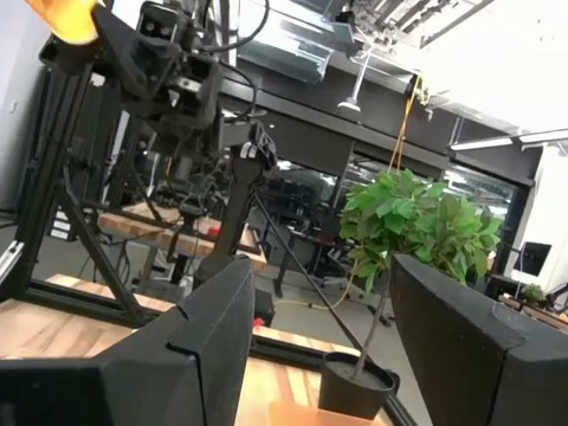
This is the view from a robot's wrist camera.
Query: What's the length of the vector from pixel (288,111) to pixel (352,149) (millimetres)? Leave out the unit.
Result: 931
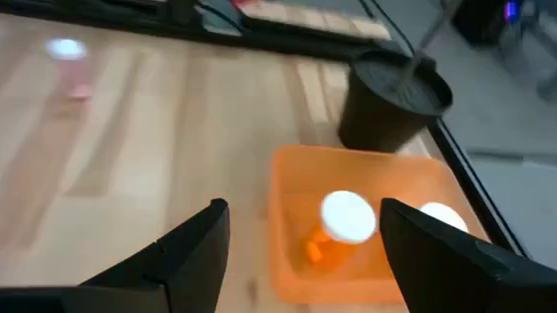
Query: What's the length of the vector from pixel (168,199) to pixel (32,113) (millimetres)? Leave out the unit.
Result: 171
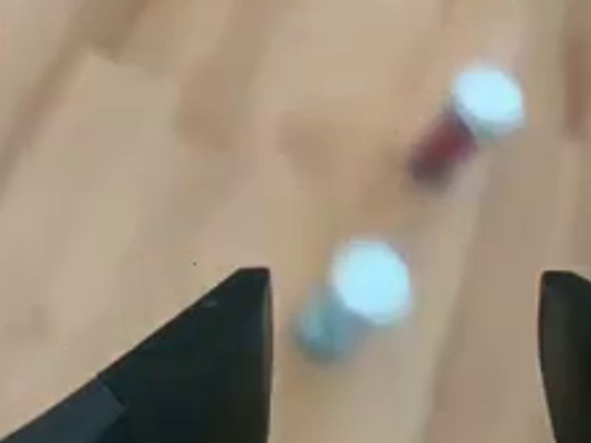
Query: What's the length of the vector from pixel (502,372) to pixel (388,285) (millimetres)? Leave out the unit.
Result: 92
